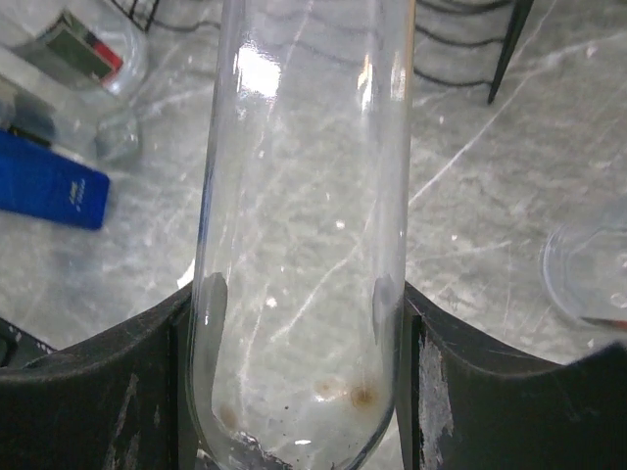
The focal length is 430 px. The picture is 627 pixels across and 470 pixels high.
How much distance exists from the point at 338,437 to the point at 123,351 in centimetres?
6.5

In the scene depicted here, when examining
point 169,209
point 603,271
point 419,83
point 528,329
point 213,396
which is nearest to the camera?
point 213,396

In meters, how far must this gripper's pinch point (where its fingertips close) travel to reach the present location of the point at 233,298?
0.031

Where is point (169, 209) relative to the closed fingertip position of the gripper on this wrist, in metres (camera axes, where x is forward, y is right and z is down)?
(0.272, -0.138, -0.044)

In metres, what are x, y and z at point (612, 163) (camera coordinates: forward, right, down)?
(0.350, 0.252, -0.061)

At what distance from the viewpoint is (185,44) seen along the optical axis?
447 mm

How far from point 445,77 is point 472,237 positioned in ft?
0.491

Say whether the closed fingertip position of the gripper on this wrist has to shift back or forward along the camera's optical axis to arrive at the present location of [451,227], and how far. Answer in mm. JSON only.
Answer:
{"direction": "forward", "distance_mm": 218}

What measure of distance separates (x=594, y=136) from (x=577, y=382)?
0.395m

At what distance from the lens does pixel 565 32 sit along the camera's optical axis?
0.373 meters

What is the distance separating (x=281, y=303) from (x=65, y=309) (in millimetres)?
389

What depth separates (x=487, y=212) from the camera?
1.192 feet

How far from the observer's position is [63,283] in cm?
43.1

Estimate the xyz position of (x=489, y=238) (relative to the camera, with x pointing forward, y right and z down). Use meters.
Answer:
(0.360, 0.150, 0.003)

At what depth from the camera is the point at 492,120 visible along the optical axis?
14.72 inches

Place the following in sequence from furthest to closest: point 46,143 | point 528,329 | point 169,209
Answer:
1. point 46,143
2. point 169,209
3. point 528,329

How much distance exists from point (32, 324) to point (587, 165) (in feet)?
1.781

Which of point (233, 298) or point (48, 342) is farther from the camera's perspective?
point (48, 342)

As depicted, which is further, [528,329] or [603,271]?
[528,329]

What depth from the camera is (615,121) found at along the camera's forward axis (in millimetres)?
354

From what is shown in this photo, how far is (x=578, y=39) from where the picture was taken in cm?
37.0

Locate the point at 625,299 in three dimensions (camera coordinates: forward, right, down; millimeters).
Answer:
(258, 193, 40)

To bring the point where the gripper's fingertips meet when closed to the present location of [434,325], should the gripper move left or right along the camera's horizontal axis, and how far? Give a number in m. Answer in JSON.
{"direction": "right", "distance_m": 0.030}

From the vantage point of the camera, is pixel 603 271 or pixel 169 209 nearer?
pixel 603 271

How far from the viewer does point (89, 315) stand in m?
0.421

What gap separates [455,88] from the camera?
38.5 cm
